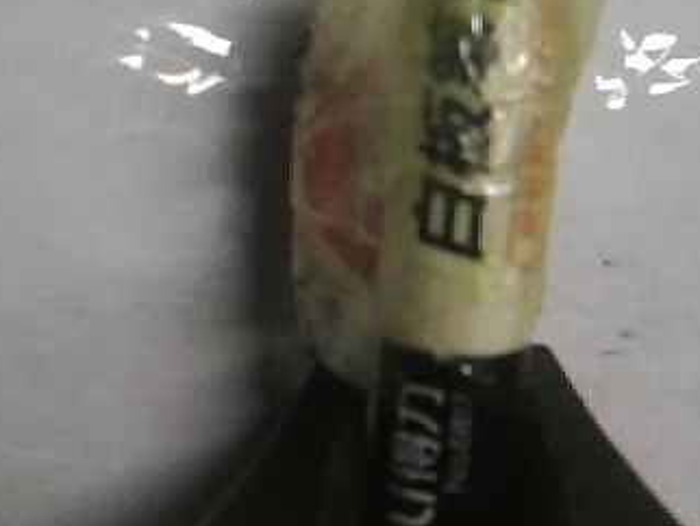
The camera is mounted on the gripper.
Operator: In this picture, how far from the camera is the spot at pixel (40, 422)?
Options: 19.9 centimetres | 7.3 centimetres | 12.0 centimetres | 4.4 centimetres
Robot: 12.0 centimetres
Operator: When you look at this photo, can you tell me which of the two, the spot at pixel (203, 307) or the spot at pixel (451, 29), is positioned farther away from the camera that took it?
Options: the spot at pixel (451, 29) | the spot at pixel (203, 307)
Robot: the spot at pixel (203, 307)
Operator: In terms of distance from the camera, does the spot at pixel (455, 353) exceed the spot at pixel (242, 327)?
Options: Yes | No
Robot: No
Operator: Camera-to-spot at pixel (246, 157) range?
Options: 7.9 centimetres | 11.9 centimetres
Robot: 11.9 centimetres
